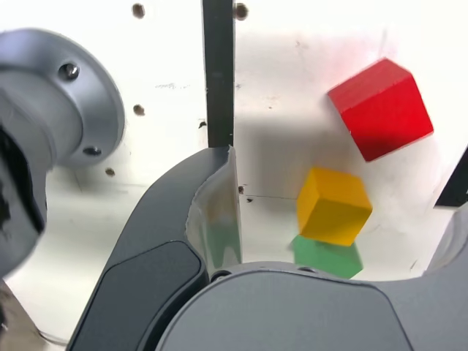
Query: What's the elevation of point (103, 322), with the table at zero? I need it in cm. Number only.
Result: 16.8
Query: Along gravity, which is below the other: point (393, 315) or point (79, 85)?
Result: point (79, 85)
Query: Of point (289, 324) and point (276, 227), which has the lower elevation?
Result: point (276, 227)
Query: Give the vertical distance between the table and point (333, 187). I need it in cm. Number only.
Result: 2.3
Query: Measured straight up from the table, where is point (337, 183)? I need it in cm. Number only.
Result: 1.7
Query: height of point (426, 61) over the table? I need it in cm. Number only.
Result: 0.0
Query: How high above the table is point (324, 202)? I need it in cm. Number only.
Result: 3.9
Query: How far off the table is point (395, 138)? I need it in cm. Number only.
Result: 3.9
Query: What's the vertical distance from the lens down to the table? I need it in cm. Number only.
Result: 19.6
